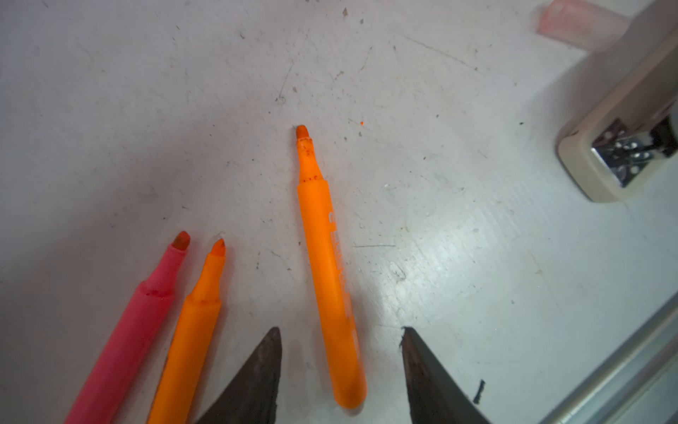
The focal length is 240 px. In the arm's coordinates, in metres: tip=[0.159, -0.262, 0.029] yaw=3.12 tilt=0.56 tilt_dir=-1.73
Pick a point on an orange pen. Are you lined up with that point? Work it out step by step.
Orange pen: at (337, 323)
Spot straight below the gripper: (338, 339)
Error right in the image ≈ 0.000 m
Error up in the image ≈ 0.006 m
Image right, in the arm's axes = (cos(yaw), sin(yaw)) = (cos(3.12), sin(3.12)) = (-1.000, 0.022)
Image up, in the arm's axes = (-sin(yaw), cos(yaw)) = (-0.022, -1.000)
Move = error right * image right + error up * image up = 0.000 * (-1.000, 0.022) + 0.006 * (-0.022, -1.000) = (0.000, -0.006) m
Goal = tip + move = (0.159, -0.262) + (0.000, -0.006) = (0.159, -0.268) m
Length of the move = sqrt(0.000^2 + (-0.006)^2) = 0.006 m
Lined up (within 0.02 m)? 0.006 < 0.02, so yes
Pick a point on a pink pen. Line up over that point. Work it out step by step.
Pink pen: at (121, 358)
Spot straight below the gripper: (338, 339)
Error right in the image ≈ -0.091 m
Error up in the image ≈ -0.008 m
Image right, in the arm's axes = (cos(yaw), sin(yaw)) = (cos(3.12), sin(3.12)) = (-1.000, 0.022)
Image up, in the arm's axes = (-sin(yaw), cos(yaw)) = (-0.022, -1.000)
Move = error right * image right + error up * image up = -0.091 * (-1.000, 0.022) + (-0.008) * (-0.022, -1.000) = (0.091, 0.006) m
Goal = tip + move = (0.159, -0.262) + (0.091, 0.006) = (0.250, -0.256) m
Length of the move = sqrt(0.091^2 + 0.006^2) = 0.091 m
Already lined up (within 0.02 m)? 0.091 >= 0.02, so no
